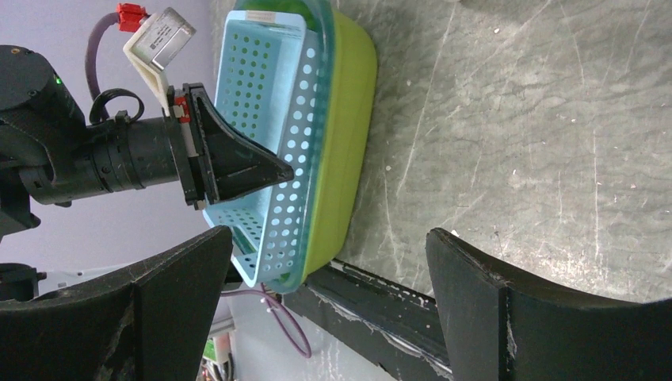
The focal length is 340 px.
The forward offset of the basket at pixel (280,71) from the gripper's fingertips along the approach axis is 15.9 inches.
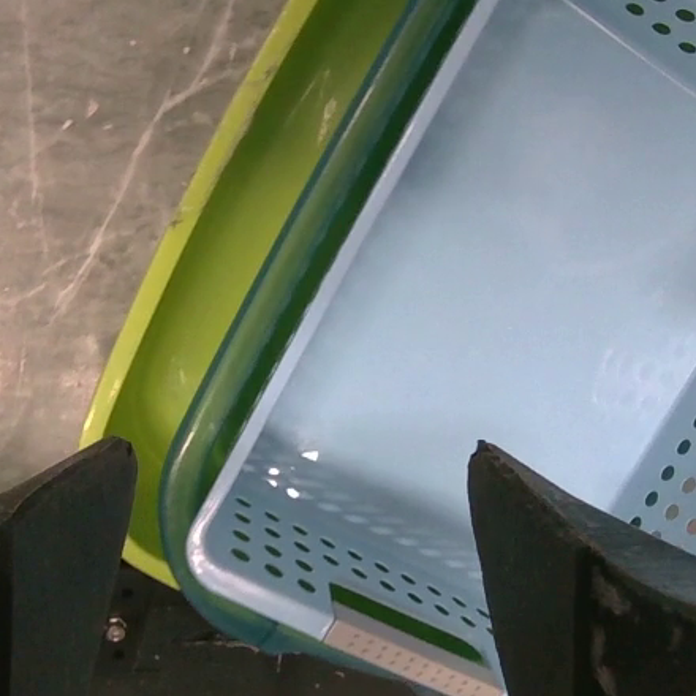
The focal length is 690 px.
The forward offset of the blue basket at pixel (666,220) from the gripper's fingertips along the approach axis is 7.6 inches.
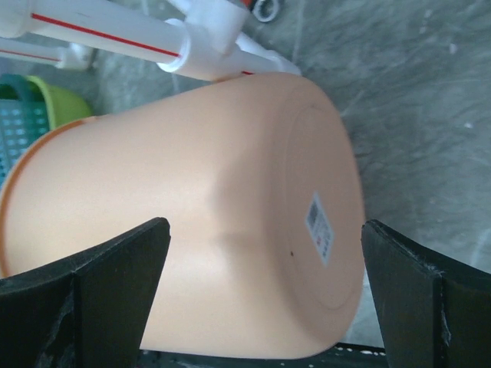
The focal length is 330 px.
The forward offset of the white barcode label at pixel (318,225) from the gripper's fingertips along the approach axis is 1.3 inches.
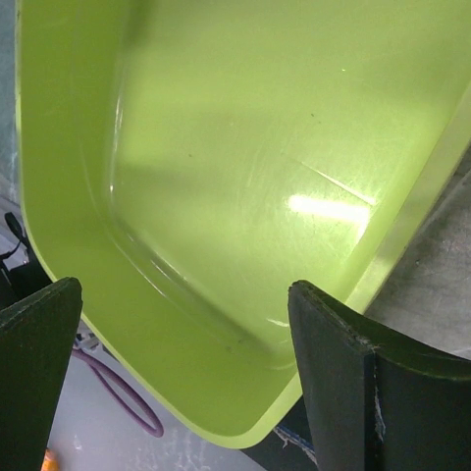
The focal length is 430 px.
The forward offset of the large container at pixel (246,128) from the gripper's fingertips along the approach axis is 6.1 inches.
